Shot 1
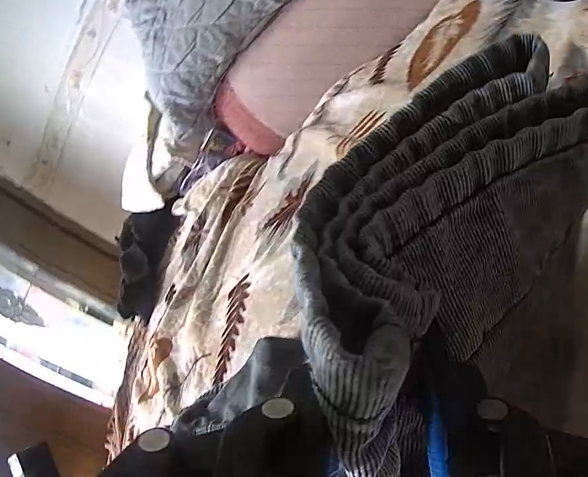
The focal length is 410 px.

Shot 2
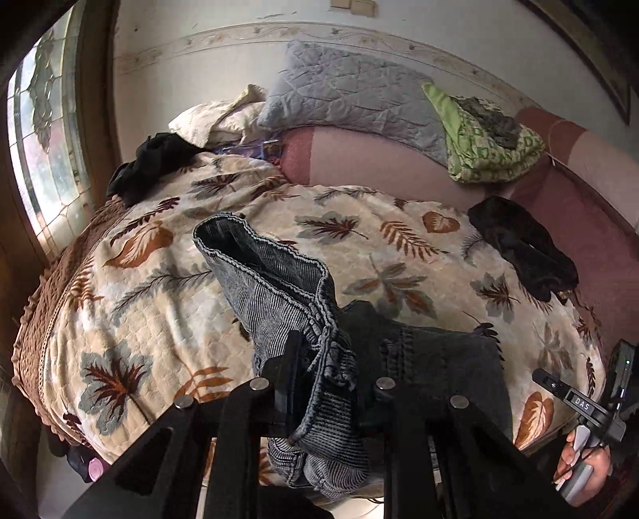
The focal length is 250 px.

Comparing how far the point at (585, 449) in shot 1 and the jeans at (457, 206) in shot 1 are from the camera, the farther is the jeans at (457, 206) in shot 1.
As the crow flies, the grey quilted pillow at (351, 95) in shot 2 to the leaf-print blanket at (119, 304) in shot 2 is 755 mm.
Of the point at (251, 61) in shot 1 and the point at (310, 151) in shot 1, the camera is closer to the point at (310, 151) in shot 1.
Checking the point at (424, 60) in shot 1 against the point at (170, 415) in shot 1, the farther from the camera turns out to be the point at (170, 415) in shot 1.
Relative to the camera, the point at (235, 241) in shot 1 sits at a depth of 717 mm.
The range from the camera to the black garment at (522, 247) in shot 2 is 490 mm.
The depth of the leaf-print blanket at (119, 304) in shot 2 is 296 mm.
